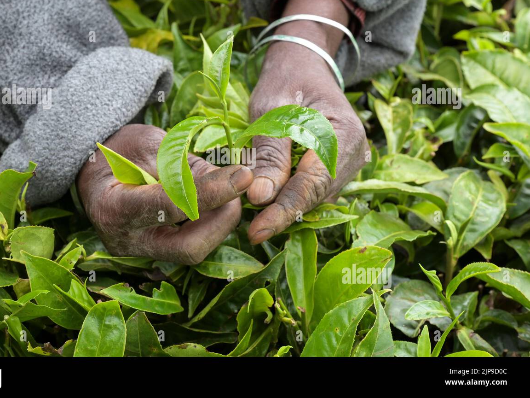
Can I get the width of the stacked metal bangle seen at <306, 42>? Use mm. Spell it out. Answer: sixty-six millimetres
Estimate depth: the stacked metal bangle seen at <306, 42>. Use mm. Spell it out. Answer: five hundred forty-six millimetres
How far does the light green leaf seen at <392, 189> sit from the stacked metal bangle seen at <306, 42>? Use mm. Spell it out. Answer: one hundred eleven millimetres
